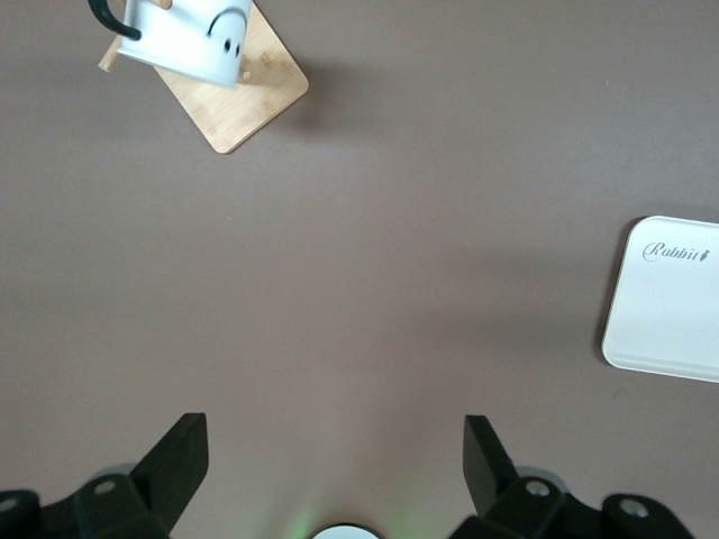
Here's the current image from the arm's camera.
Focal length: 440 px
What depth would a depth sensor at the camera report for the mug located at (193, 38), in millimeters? 316
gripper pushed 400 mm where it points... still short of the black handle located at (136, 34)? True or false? false
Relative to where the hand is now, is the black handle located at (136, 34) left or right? left
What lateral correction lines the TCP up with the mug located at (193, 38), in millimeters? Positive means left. 114
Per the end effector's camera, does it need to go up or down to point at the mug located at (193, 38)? up
